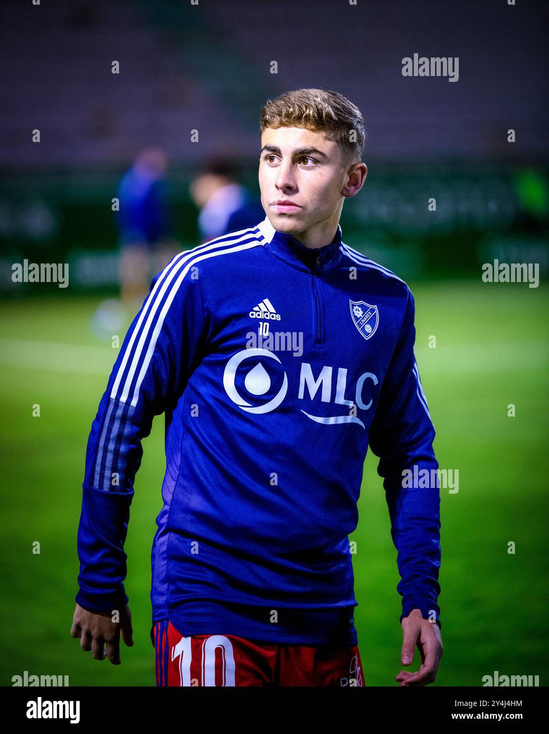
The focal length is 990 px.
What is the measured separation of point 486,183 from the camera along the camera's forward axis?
14211mm

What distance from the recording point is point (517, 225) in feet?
46.6

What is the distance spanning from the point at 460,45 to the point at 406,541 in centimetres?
1512

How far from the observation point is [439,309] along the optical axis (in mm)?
12539

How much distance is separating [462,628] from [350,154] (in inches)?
103

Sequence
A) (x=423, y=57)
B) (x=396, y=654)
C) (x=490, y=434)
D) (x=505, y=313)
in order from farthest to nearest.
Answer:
(x=423, y=57) → (x=505, y=313) → (x=490, y=434) → (x=396, y=654)

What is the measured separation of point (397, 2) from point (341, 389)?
15460 mm

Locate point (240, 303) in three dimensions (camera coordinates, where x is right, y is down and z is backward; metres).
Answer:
(-0.08, -0.14, -2.21)

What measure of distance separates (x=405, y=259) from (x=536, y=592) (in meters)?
10.0

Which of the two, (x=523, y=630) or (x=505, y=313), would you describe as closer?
(x=523, y=630)

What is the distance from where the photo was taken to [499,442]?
7.27 m

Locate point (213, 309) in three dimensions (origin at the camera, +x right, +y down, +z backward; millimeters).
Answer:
(-136, -128, -2186)

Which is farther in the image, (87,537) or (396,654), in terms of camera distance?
(396,654)

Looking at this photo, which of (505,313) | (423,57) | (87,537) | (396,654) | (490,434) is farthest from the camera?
(423,57)

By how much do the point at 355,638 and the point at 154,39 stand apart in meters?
15.9

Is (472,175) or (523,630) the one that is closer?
(523,630)

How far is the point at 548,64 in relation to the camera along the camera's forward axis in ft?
53.2

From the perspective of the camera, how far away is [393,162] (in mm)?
14211

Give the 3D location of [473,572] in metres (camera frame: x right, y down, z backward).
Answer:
(0.99, 1.02, -4.89)

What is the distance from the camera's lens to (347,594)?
7.58 feet

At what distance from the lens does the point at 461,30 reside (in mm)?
16203

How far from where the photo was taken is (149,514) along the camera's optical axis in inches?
221

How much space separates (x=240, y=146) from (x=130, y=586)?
12.5m
